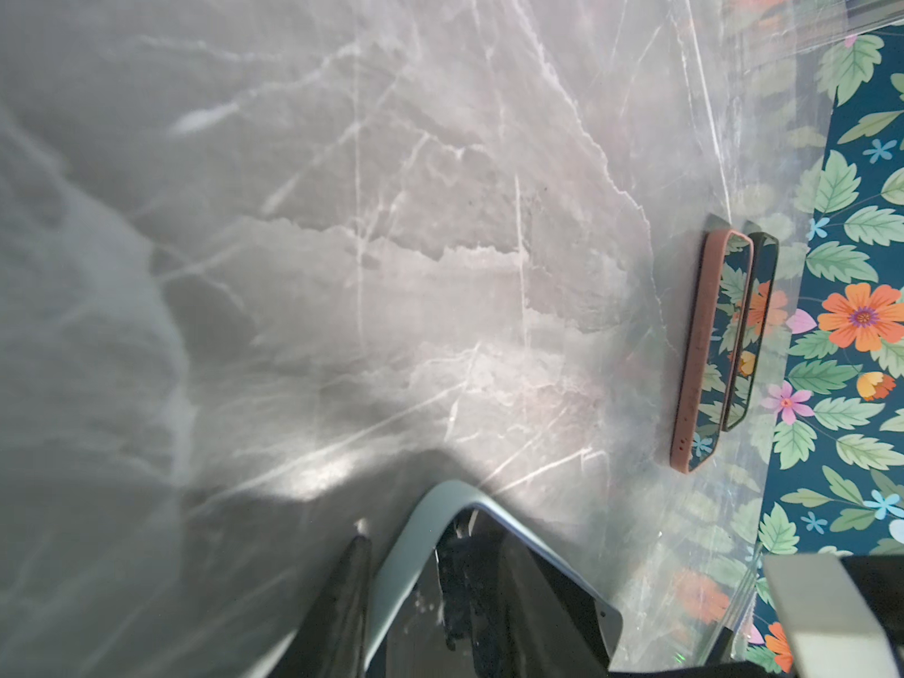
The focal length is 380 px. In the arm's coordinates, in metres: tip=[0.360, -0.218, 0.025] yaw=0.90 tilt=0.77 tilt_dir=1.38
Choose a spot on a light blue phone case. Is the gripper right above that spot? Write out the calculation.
Light blue phone case: pixel (416, 562)
Where the gripper would land: (418, 547)
Error right in the picture: about -0.001 m
Error up in the picture: about -0.003 m
Picture right, in the arm's axes = (cos(yaw), sin(yaw)) = (cos(0.90), sin(0.90)) = (0.622, 0.783)
Picture up, in the arm's axes = (-sin(yaw), cos(yaw)) = (-0.783, 0.622)
Move = error right * picture right + error up * picture up = -0.001 * (0.622, 0.783) + (-0.003) * (-0.783, 0.622) = (0.002, -0.003) m
Target = tip + move = (0.360, -0.218) + (0.002, -0.003) = (0.362, -0.221) m
Length of the move = sqrt(0.002^2 + (-0.003)^2) = 0.004 m
Lined up (within 0.02 m)? 0.004 < 0.02, so yes
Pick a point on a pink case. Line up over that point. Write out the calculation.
Pink case: pixel (694, 351)
Where the gripper would land: (418, 547)
Error right in the picture: about 0.221 m
Error up in the picture: about 0.024 m
Picture right, in the arm's axes = (cos(yaw), sin(yaw)) = (cos(0.90), sin(0.90)) = (0.622, 0.783)
Picture up, in the arm's axes = (-sin(yaw), cos(yaw)) = (-0.783, 0.622)
Move = error right * picture right + error up * picture up = 0.221 * (0.622, 0.783) + 0.024 * (-0.783, 0.622) = (0.119, 0.188) m
Target = tip + move = (0.360, -0.218) + (0.119, 0.188) = (0.479, -0.030) m
Length of the move = sqrt(0.119^2 + 0.188^2) = 0.222 m
Lined up before moving (within 0.02 m)? 0.222 >= 0.02, so no
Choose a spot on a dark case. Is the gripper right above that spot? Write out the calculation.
Dark case: pixel (753, 333)
Where the gripper would land: (418, 547)
Error right in the picture: about 0.342 m
Error up in the picture: about 0.025 m
Picture right, in the arm's axes = (cos(yaw), sin(yaw)) = (cos(0.90), sin(0.90)) = (0.622, 0.783)
Picture up, in the arm's axes = (-sin(yaw), cos(yaw)) = (-0.783, 0.622)
Move = error right * picture right + error up * picture up = 0.342 * (0.622, 0.783) + 0.025 * (-0.783, 0.622) = (0.193, 0.283) m
Target = tip + move = (0.360, -0.218) + (0.193, 0.283) = (0.553, 0.065) m
Length of the move = sqrt(0.193^2 + 0.283^2) = 0.343 m
Lined up (within 0.02 m)? 0.343 >= 0.02, so no
